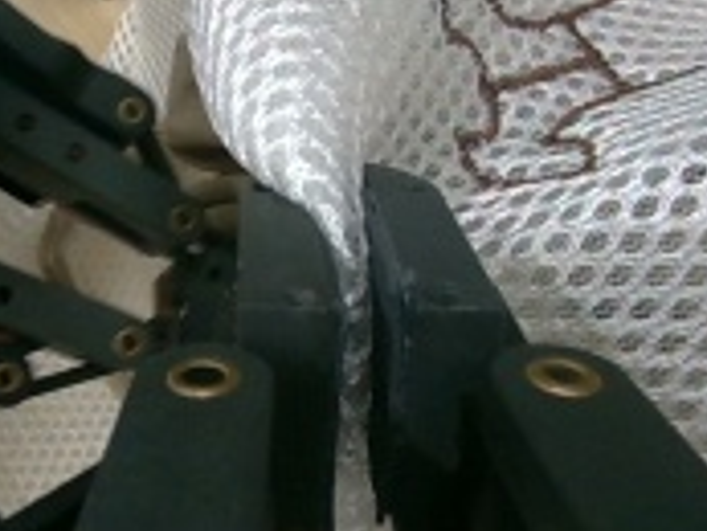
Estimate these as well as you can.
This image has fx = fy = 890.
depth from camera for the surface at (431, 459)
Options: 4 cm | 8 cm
8 cm

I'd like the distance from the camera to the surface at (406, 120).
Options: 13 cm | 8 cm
13 cm

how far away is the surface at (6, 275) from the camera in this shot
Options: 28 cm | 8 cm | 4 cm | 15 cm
15 cm

